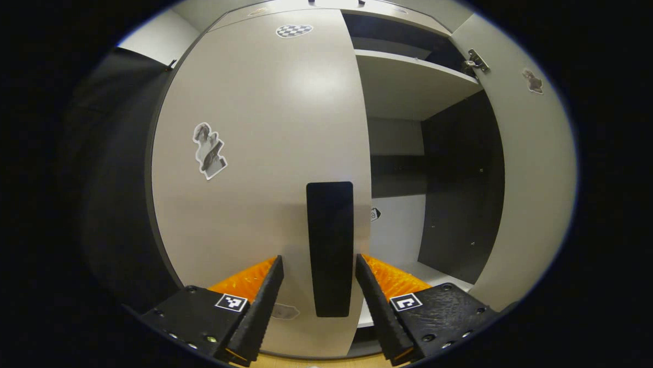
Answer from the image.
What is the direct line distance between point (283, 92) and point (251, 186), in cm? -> 10.6
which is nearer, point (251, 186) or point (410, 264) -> point (251, 186)
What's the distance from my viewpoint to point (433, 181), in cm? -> 38.4
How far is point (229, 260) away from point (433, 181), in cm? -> 45.1
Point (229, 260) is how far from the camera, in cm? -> 14.9
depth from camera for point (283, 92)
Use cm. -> 14.5
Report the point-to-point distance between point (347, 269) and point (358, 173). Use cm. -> 9.9
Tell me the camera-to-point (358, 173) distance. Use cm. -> 15.3
